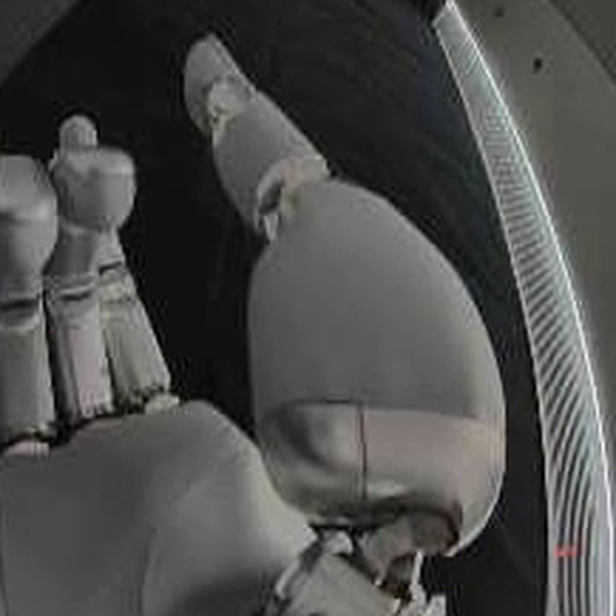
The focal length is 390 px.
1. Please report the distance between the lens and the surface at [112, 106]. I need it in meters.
0.779 meters
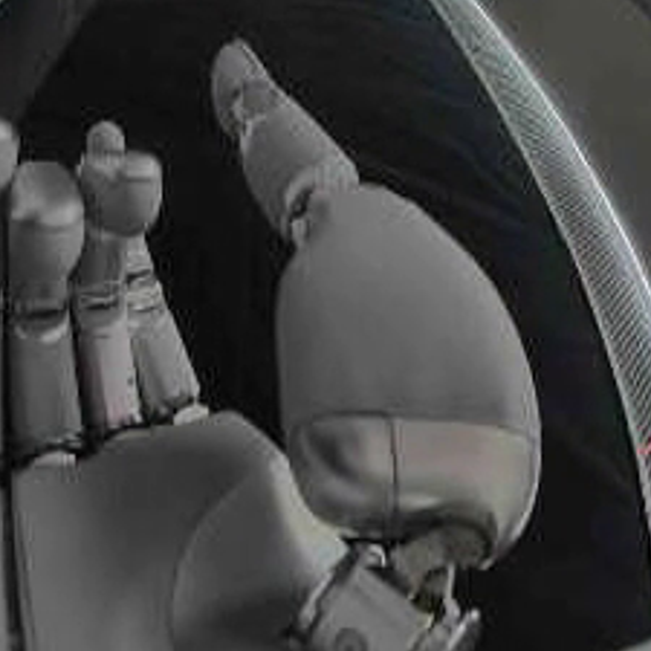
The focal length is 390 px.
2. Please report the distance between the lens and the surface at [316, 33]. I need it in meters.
1.499 meters
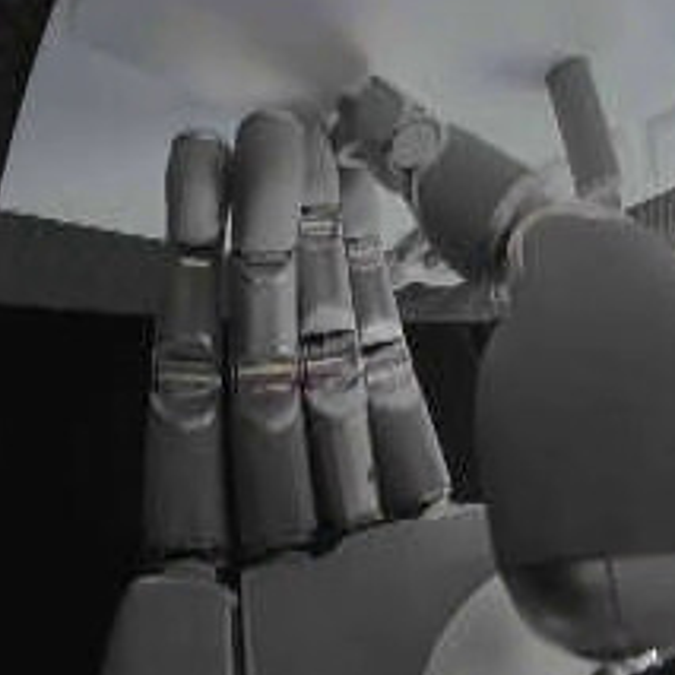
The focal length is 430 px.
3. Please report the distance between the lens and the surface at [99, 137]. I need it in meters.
0.128 meters
